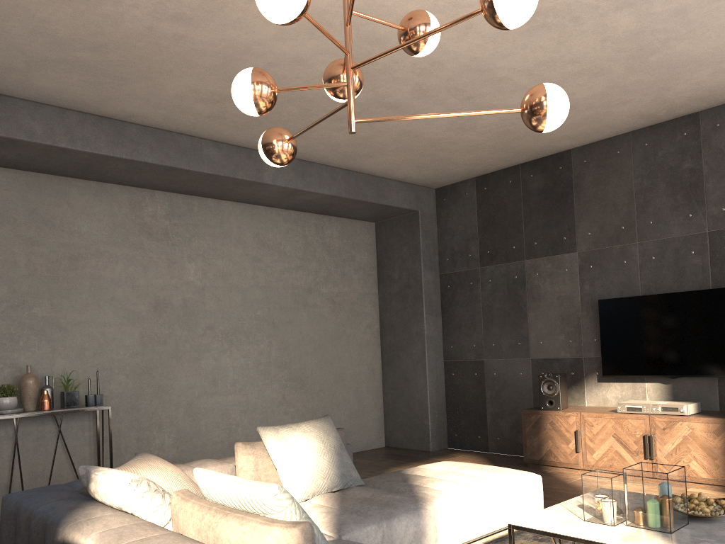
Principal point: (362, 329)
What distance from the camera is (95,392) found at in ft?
17.6

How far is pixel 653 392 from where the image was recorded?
5540mm

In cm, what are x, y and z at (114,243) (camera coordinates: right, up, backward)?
(-220, 76, -554)

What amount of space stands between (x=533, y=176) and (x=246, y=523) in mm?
5450

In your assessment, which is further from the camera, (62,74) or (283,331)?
(283,331)

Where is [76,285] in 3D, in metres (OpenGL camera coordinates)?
(-2.42, 0.37, -5.30)

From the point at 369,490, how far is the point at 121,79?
313 cm

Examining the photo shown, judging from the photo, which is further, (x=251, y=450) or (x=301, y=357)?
(x=301, y=357)

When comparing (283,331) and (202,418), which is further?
(283,331)

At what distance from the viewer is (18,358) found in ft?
16.3

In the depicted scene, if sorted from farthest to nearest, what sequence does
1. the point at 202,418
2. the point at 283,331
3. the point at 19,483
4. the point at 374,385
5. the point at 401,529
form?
the point at 374,385, the point at 283,331, the point at 202,418, the point at 19,483, the point at 401,529

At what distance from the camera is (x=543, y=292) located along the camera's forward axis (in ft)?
20.8

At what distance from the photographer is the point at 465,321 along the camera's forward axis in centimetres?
708

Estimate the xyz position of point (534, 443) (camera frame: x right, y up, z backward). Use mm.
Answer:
(1603, -1068, -5838)

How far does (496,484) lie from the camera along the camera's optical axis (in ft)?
12.3

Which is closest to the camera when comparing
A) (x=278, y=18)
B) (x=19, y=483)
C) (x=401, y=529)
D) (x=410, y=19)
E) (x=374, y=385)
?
(x=278, y=18)

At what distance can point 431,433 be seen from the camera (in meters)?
7.10

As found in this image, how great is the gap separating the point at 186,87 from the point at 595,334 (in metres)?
4.16

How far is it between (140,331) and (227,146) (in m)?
1.83

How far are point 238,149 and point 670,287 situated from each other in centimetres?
398

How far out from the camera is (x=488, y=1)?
203cm

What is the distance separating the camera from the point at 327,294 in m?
7.15

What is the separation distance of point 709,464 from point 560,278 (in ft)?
7.29
